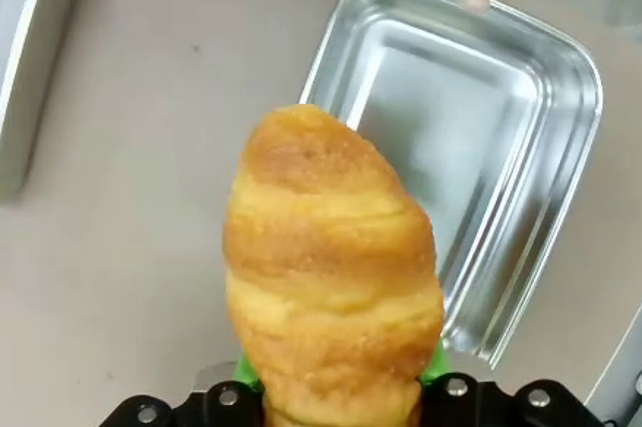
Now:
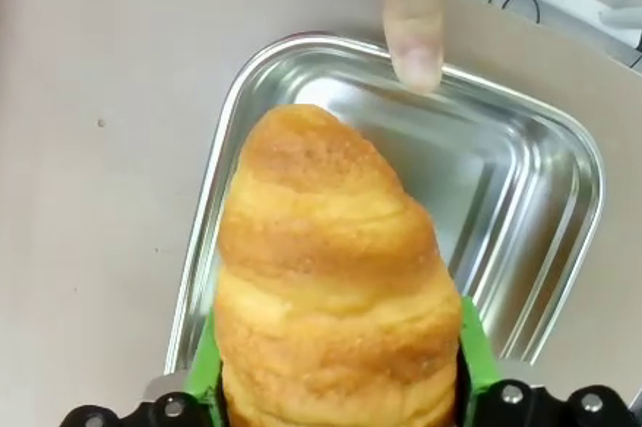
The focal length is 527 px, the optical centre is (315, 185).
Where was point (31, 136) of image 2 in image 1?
[128, 58]
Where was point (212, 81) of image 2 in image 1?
[298, 17]
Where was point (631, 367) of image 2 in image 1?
[629, 286]
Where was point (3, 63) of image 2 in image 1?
out of view
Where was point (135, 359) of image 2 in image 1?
[200, 265]
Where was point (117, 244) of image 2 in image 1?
[199, 154]
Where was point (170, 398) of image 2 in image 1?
on the gripper
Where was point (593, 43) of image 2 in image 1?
hidden
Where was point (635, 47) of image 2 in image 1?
hidden
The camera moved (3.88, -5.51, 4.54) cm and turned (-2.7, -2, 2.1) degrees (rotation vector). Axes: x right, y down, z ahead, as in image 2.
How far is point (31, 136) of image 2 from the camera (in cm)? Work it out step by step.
In image 1: (128, 58)
Lens distortion: too large to triangulate
Estimated depth ≈ 22.3 cm
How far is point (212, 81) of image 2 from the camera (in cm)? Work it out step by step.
In image 1: (298, 17)
Lens distortion: small
With the camera's turn undone = (298, 17) rotated by (2.7, 2, -2.1) degrees = (310, -10)
Disparity in x = 310 - 212 = 98 px
Pixels from centre = 310 - 315 = -5 px
Depth = (focal length · move right - pixels from centre · move ahead) / disparity = (527 · 3.88 - (-5) · 4.54) / 98 = (2044.76 - (-22.7)) / 98 = 2067.46 / 98 = 21.1 cm
